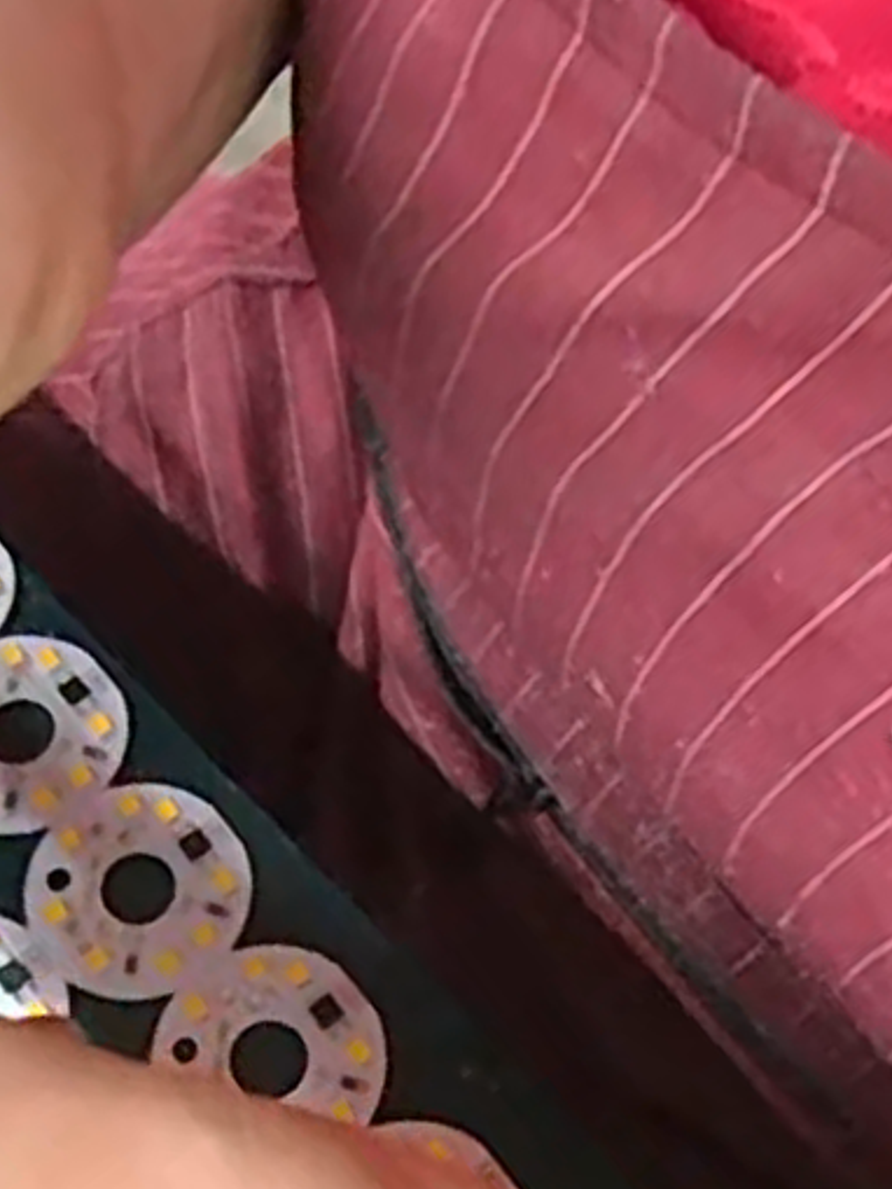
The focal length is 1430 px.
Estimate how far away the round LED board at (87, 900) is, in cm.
20.2
